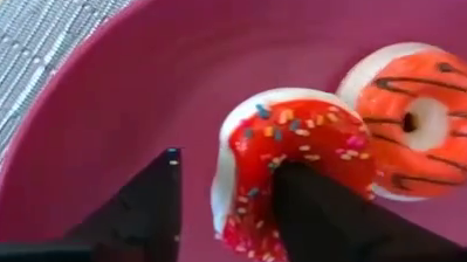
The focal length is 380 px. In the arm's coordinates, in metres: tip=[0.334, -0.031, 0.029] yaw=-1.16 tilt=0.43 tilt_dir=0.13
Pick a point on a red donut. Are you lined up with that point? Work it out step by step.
Red donut: at (317, 130)
Going straight down, the gripper lands at: (232, 166)
Error right in the picture ≈ 0.016 m
Error up in the picture ≈ 0.010 m
Picture right, in the arm's axes = (cos(yaw), sin(yaw)) = (cos(-1.16), sin(-1.16)) = (0.399, -0.917)
Picture up, in the arm's axes = (-sin(yaw), cos(yaw)) = (0.917, 0.399)
Move = error right × picture right + error up × picture up = 0.016 × (0.399, -0.917) + 0.010 × (0.917, 0.399) = (0.016, -0.011) m
Target = tip + move = (0.334, -0.031) + (0.016, -0.011) = (0.350, -0.042) m
Distance to move = √(0.016² + (-0.011)²) = 0.019 m
Lined up (within 0.02 m)? 0.019 < 0.02, so yes
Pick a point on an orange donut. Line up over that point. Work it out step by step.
Orange donut: at (419, 121)
Going straight down, the gripper lands at: (232, 166)
Error right in the picture ≈ 0.058 m
Error up in the picture ≈ 0.012 m
Picture right, in the arm's axes = (cos(yaw), sin(yaw)) = (cos(-1.16), sin(-1.16)) = (0.399, -0.917)
Picture up, in the arm's axes = (-sin(yaw), cos(yaw)) = (0.917, 0.399)
Move = error right × picture right + error up × picture up = 0.058 × (0.399, -0.917) + 0.012 × (0.917, 0.399) = (0.034, -0.048) m
Target = tip + move = (0.334, -0.031) + (0.034, -0.048) = (0.368, -0.079) m
Distance to move = √(0.034² + (-0.048)²) = 0.059 m
Already lined up (within 0.02 m)? 0.059 ≥ 0.02, so no
